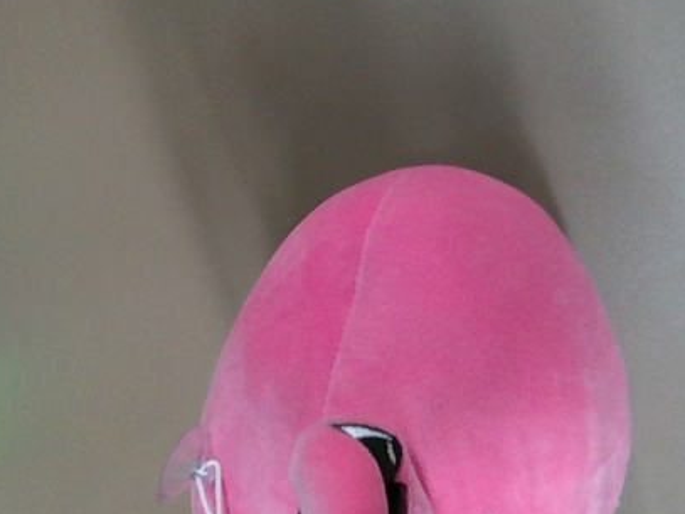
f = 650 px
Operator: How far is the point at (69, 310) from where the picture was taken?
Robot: 451 mm
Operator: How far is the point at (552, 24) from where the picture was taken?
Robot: 305 mm
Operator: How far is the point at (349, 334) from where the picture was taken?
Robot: 184 mm
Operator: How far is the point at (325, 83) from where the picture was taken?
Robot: 354 mm
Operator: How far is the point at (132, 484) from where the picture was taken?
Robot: 456 mm
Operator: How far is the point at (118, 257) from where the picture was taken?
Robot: 427 mm
